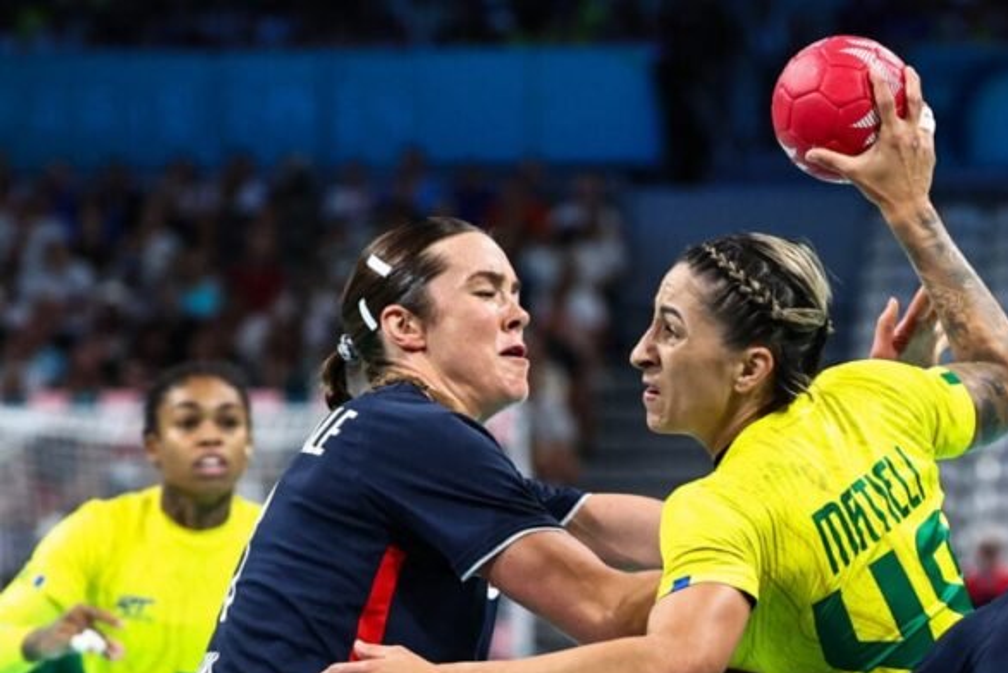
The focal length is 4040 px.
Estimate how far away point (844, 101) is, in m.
7.82
